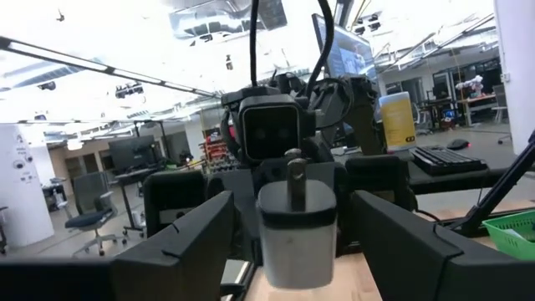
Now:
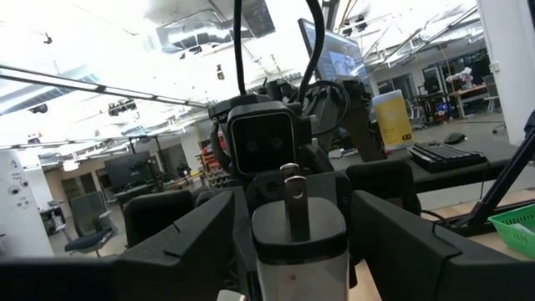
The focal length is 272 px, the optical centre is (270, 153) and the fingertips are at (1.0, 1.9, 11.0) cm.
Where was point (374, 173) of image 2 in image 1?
[371, 166]
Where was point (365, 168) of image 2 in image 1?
[363, 161]
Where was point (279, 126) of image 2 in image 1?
[286, 118]
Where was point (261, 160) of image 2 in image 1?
[267, 148]
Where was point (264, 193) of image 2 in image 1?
[269, 177]
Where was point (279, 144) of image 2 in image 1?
[285, 134]
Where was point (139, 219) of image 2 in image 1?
[156, 192]
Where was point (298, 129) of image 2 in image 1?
[303, 121]
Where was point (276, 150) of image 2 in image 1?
[282, 139]
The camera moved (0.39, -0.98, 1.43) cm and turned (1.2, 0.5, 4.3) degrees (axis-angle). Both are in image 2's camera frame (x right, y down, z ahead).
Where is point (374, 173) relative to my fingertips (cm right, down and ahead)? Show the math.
In image 1: (371, 166)
Lens distortion: small
Corrected for the turn = (371, 166) rotated by (-1.2, -0.5, -4.3) degrees = (369, 164)
Disparity in y = 164 − 173 = -9 px, too small to triangulate
Estimated depth ≈ 18.1 cm
Right of the camera = (x − centre x) × depth / focal length = (374 − 270) × 18.1 / 272 = 6.9 cm
Down from the camera = (y − centre y) × depth / focal length = (173 − 153) × 18.1 / 272 = 1.3 cm
Offset = (right, down, depth) − fingertips = (6.9, 1.3, 18.1) − (1.0, 1.9, 11.0) = (5.9, -0.6, 7.1) cm
Between the fingers? no
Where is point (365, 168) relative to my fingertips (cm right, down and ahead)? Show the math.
In image 1: (363, 161)
Lens distortion: small
Corrected for the turn = (363, 161) rotated by (-1.2, -0.5, -4.3) degrees = (361, 160)
Disparity in y = 160 − 168 = -8 px, too small to triangulate
Estimated depth ≈ 18.1 cm
Right of the camera = (x − centre x) × depth / focal length = (365 − 270) × 18.1 / 272 = 6.3 cm
Down from the camera = (y − centre y) × depth / focal length = (168 − 153) × 18.1 / 272 = 1.0 cm
Offset = (right, down, depth) − fingertips = (6.3, 1.0, 18.1) − (1.0, 1.9, 11.0) = (5.3, -0.9, 7.1) cm
Between the fingers? no
